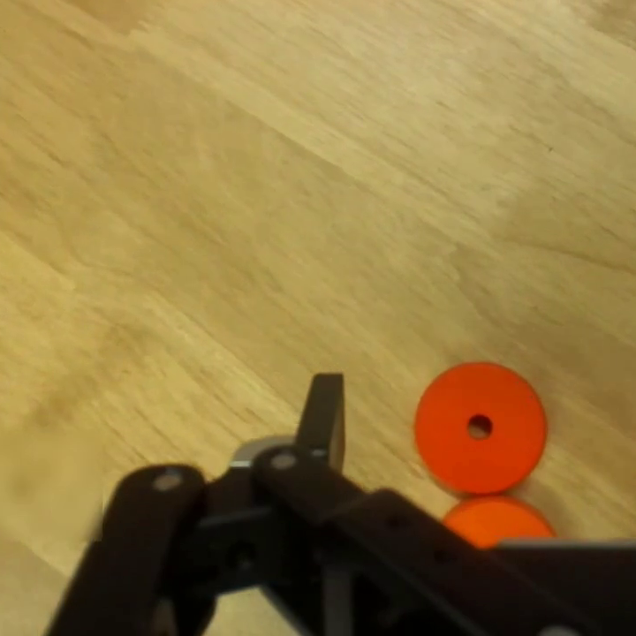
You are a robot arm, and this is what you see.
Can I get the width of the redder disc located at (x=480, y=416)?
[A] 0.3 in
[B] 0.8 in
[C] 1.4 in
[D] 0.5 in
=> [C]
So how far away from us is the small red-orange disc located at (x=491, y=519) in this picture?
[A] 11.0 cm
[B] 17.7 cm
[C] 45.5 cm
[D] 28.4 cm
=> [B]
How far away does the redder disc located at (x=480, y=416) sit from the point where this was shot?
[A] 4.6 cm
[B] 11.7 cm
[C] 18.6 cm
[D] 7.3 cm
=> [C]
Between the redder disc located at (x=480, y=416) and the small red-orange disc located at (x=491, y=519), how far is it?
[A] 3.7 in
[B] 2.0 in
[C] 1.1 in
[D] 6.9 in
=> [C]
